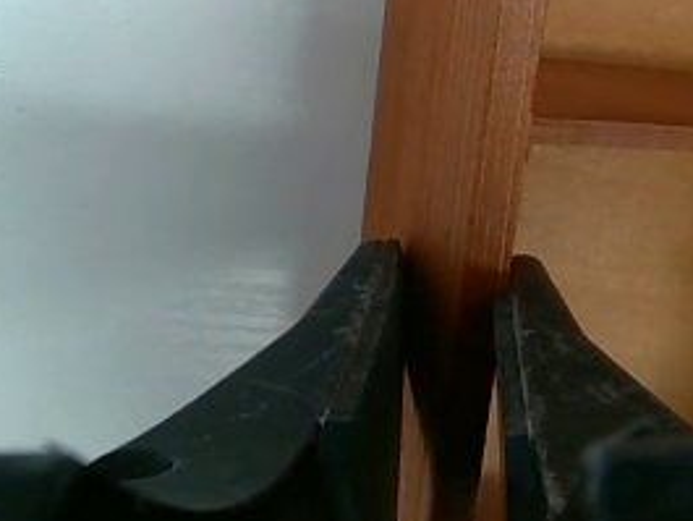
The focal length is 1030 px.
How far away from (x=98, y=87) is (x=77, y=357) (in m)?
0.042

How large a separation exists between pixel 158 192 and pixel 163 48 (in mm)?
22

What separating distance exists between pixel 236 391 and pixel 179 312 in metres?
0.073

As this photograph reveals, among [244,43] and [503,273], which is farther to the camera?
[244,43]

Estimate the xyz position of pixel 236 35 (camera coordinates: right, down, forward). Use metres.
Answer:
(-0.016, -0.034, 0.153)

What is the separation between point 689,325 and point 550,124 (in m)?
0.077

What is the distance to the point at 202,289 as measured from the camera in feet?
0.548

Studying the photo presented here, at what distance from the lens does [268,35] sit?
0.154 m

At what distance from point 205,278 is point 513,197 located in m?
0.067

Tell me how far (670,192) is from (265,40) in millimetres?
75

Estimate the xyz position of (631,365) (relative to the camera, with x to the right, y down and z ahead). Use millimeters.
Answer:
(53, 19, 187)

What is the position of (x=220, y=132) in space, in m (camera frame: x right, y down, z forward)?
(-0.019, -0.020, 0.159)

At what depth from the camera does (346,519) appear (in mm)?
85

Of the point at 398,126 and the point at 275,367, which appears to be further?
the point at 398,126

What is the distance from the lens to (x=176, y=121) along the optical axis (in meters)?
0.156

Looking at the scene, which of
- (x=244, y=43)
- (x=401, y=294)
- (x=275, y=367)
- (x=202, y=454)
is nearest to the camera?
(x=202, y=454)

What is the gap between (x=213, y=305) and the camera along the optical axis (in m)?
0.168

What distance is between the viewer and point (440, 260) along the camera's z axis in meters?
0.124

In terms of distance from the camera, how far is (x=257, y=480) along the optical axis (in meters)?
0.072

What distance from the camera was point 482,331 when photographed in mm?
120

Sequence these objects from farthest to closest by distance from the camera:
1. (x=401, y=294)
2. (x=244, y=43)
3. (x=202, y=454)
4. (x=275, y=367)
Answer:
(x=244, y=43), (x=401, y=294), (x=275, y=367), (x=202, y=454)

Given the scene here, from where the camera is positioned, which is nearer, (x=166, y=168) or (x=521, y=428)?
(x=521, y=428)

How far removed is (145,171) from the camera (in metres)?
0.158
